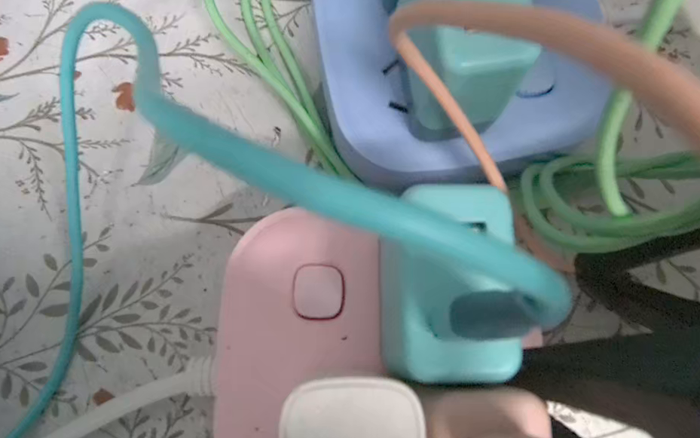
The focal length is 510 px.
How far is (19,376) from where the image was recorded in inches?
6.88

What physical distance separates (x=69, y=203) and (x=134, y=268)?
3.4 cm

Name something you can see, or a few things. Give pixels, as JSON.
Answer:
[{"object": "pink socket", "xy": [294, 372]}]

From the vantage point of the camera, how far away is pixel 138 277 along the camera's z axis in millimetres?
183

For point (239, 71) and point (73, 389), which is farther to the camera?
point (239, 71)

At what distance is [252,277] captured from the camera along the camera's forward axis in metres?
0.15

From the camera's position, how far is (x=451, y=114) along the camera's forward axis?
0.14 m

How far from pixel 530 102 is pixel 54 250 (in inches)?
6.84

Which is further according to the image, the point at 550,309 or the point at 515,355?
the point at 515,355

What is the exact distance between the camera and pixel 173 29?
203mm

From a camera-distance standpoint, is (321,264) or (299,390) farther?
(321,264)

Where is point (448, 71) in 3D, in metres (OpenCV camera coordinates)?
(0.024, -0.033, 0.124)

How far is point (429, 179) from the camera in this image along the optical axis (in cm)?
17.1

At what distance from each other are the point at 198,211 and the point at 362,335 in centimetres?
7.9

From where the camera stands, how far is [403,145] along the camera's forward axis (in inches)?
6.53

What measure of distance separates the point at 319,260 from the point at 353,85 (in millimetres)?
56

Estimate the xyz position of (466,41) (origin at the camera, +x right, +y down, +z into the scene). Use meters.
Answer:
(0.028, -0.040, 0.122)

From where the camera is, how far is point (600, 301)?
174mm
